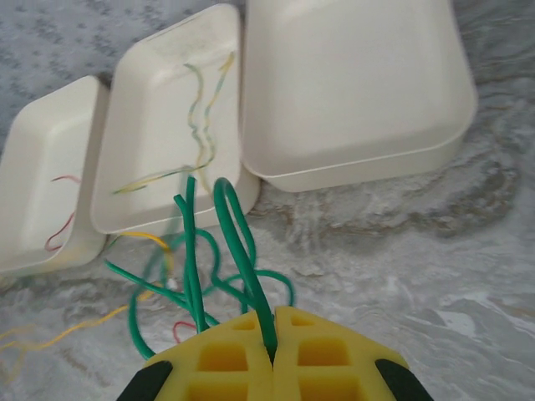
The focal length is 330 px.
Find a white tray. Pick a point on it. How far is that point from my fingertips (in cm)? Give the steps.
Where the fingertips would meet: at (272, 324), depth ≈ 9.3 cm
White tray: at (359, 92), depth ≈ 44.9 cm
Forward = object depth − fingertip depth = 44.9 − 9.3 = 35.6 cm
Right of the fingertips ≈ 12.5 cm
Down from the fingertips ≈ -18.5 cm
Distance = √(forward² + right² + down²) = √(35.6² + 12.5² + (-18.5)²) = 42.0 cm
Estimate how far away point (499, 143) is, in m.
0.356
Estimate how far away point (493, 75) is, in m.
0.385
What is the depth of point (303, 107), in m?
0.478
